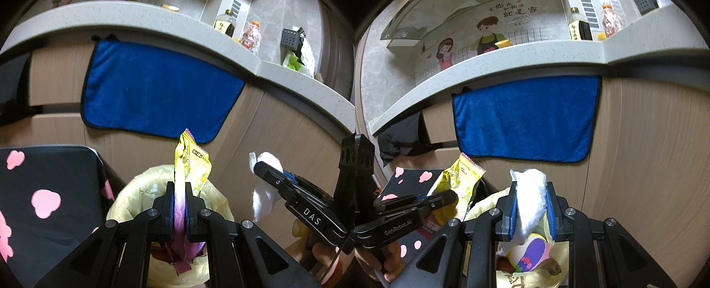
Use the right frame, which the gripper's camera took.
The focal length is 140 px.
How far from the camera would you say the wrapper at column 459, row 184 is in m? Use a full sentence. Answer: The scene depth at the wrapper at column 459, row 184 is 0.159 meters.
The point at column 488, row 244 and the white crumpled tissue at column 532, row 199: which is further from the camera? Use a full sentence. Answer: For the point at column 488, row 244 versus the white crumpled tissue at column 532, row 199, the deeper object is the white crumpled tissue at column 532, row 199.
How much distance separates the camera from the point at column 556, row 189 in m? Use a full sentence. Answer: As far as I can tell, the point at column 556, row 189 is 0.406 meters from the camera.
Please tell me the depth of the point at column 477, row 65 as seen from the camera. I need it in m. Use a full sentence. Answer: The point at column 477, row 65 is at a depth of 0.249 meters.
